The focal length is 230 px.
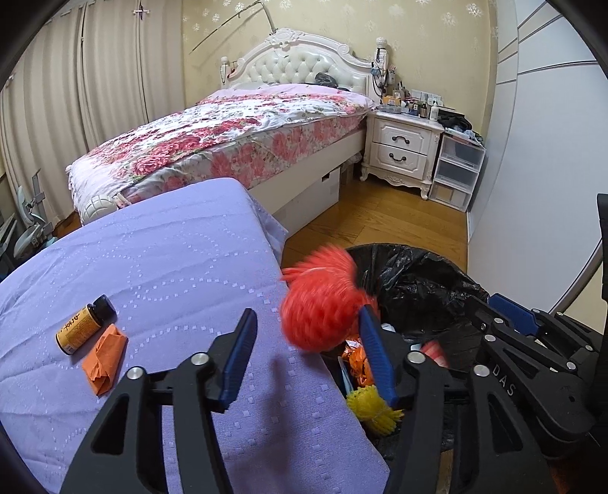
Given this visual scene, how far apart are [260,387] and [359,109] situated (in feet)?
4.89

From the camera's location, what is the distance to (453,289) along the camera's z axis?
0.931 ft

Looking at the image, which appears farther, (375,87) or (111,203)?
(375,87)

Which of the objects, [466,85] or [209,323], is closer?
[209,323]

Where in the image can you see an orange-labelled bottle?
(84, 325)

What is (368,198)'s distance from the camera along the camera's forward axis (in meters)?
1.53

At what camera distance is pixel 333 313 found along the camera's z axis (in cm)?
11.3

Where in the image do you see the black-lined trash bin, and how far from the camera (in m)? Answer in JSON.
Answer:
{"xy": [422, 281], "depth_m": 0.302}

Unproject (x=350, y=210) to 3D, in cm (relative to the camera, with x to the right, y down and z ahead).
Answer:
(26.6, -28.1, 141.4)

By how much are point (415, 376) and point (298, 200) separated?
1111 millimetres

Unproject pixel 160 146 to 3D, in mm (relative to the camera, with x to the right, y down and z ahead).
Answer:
(-431, -322, 531)

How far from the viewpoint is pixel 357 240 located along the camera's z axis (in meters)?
1.21

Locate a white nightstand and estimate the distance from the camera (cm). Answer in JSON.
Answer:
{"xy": [401, 148], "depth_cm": 139.3}

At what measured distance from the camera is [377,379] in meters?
0.08

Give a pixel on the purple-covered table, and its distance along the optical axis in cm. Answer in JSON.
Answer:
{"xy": [152, 266], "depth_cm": 19.2}

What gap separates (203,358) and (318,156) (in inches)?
45.24

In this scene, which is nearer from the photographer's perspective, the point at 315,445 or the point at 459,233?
the point at 315,445

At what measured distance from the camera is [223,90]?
1823 mm

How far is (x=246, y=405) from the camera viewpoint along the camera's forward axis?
11.0cm

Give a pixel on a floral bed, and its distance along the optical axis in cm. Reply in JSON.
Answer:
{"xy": [228, 129], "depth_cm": 63.8}

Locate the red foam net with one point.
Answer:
(321, 300)

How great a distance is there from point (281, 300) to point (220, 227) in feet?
0.39

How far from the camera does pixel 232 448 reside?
90mm
